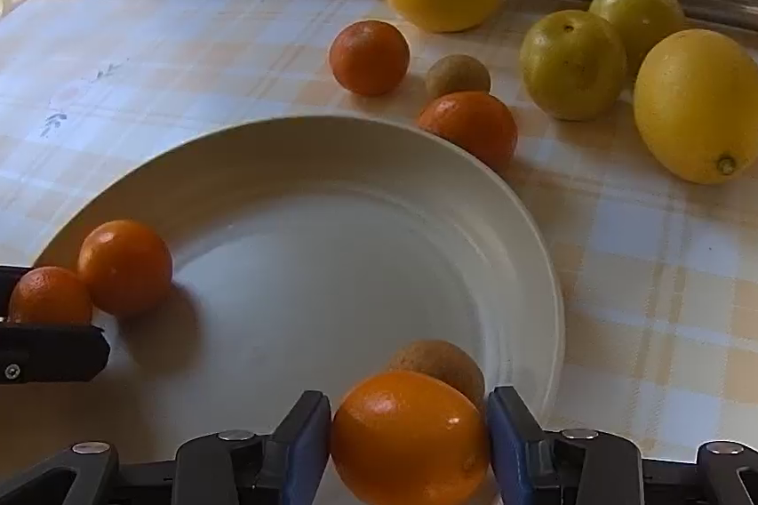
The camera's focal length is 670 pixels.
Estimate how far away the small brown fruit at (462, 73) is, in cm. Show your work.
True size ≈ 2.8 cm
Edge pixels: (425, 79), (488, 70)
Size in pixels = √((488 − 425)² + (79 − 70)²) = 64 px
Distance = focal length × true size ÷ size in pixels = 670 × 2.8 ÷ 64 = 29.3 cm
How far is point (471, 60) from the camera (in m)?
0.29
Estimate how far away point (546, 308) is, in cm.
19.0
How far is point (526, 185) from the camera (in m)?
0.26
